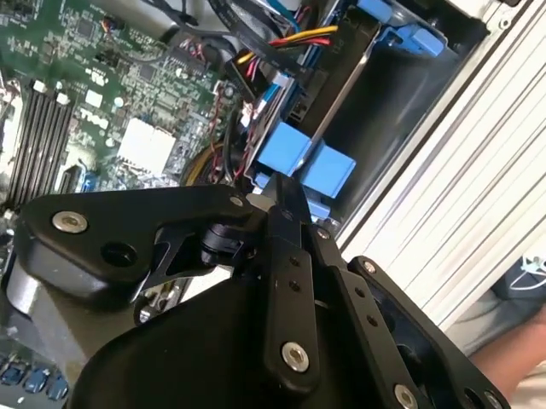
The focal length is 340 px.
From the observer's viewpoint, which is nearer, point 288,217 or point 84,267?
point 84,267

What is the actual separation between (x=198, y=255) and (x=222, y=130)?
23.5 cm

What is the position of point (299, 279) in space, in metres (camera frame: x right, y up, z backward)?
(0.007, -0.019, -0.085)

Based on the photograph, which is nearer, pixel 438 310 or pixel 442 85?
pixel 442 85

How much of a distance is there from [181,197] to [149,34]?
10.09 inches

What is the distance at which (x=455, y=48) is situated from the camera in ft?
0.547

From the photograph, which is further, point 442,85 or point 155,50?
point 155,50

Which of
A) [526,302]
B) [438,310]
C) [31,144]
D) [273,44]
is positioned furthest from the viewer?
[526,302]

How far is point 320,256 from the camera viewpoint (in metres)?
0.109

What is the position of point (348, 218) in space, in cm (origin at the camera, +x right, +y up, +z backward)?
(4.5, -0.9, -20.1)

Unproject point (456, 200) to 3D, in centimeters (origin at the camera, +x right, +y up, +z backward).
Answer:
(21.3, 0.4, -38.7)

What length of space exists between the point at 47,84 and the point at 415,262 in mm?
442

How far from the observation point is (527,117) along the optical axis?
0.345 metres

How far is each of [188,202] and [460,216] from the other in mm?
386

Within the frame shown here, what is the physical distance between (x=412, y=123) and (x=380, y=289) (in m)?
0.122

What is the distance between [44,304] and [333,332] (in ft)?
0.207

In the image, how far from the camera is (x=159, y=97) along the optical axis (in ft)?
1.020

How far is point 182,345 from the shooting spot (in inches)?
2.48

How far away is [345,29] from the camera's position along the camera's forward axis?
0.519 feet

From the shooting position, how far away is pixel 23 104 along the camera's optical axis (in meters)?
0.312

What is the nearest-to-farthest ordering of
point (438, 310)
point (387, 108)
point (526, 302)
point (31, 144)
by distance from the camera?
point (387, 108) < point (31, 144) < point (438, 310) < point (526, 302)

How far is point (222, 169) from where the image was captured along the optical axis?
10.24 inches

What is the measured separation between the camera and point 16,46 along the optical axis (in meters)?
0.293
